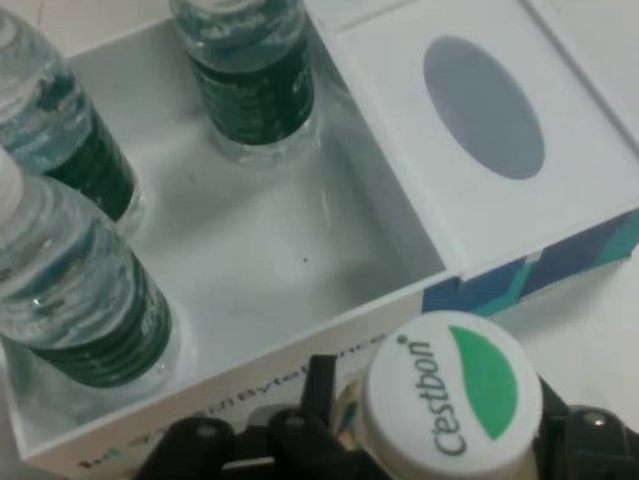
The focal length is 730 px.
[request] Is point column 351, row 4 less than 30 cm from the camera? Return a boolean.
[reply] False
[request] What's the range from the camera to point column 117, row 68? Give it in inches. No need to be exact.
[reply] In camera coordinates, point column 117, row 68 has a depth of 16 in.
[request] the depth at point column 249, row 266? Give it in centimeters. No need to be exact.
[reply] The camera is separated from point column 249, row 266 by 41 cm.
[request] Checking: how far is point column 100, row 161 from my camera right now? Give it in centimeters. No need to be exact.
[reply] In camera coordinates, point column 100, row 161 has a depth of 35 cm.
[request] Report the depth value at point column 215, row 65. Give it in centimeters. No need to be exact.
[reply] From where the picture was taken, point column 215, row 65 is about 34 cm away.
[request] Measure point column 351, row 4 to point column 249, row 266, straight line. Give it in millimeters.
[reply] Taking depth into account, point column 351, row 4 and point column 249, row 266 are 163 mm apart.
